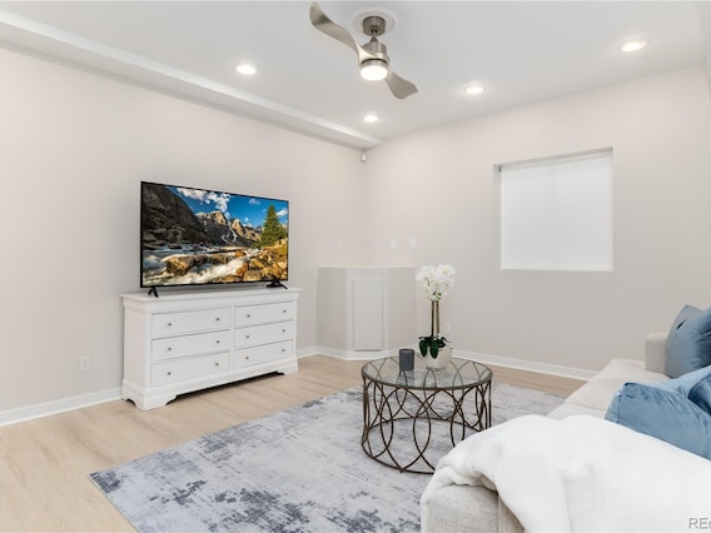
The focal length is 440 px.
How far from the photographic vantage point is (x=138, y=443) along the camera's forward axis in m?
2.66

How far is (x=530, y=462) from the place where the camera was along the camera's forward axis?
32.6 inches

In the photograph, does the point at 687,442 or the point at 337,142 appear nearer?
the point at 687,442

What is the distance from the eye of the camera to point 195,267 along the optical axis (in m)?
3.77

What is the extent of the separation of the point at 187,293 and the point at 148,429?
48.2 inches

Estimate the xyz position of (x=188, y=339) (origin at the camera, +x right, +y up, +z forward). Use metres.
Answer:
(-1.32, -0.58, 3.51)

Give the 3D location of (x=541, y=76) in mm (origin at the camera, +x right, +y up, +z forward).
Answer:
(1561, 1592, 3645)

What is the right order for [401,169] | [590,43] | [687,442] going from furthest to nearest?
[401,169], [590,43], [687,442]

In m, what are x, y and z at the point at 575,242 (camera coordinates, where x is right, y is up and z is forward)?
(2.11, 0.24, 4.16)

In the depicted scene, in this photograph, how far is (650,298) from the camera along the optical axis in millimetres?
3632

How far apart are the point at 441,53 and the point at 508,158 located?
1586mm

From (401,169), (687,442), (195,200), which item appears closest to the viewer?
(687,442)

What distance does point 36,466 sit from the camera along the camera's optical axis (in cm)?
238

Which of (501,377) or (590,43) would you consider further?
(501,377)

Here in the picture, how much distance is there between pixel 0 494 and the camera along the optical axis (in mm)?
2092

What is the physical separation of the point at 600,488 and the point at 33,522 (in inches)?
86.7

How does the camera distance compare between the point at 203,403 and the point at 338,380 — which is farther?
the point at 338,380

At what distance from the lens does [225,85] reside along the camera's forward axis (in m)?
3.90

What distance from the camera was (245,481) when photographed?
2.20m

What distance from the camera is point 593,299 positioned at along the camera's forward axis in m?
3.94

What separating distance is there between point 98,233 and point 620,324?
4376 mm

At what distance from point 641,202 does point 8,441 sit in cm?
490

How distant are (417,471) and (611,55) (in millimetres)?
3246
